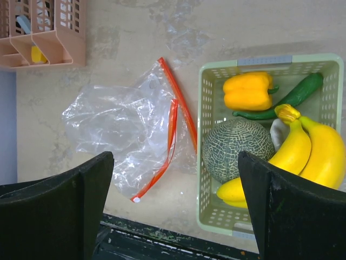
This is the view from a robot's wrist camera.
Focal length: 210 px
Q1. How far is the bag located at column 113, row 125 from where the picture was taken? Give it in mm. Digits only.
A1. 486

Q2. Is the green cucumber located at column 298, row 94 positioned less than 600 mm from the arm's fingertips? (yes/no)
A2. Yes.

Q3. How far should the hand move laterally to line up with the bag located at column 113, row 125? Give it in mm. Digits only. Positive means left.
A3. 142

